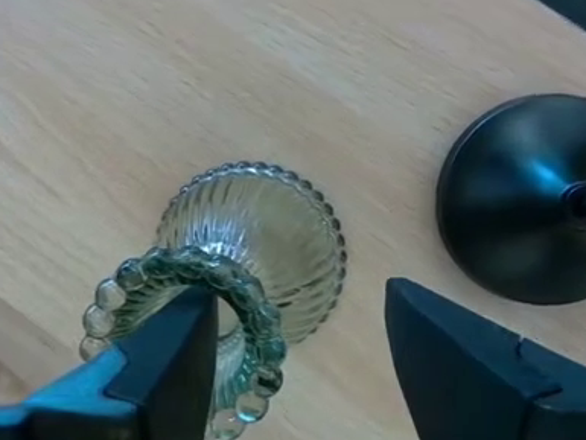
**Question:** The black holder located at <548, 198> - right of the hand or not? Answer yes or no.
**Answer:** Yes.

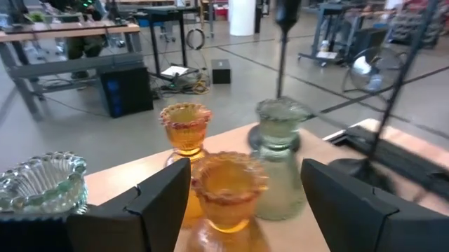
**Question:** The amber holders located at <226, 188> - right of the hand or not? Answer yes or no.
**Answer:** No.

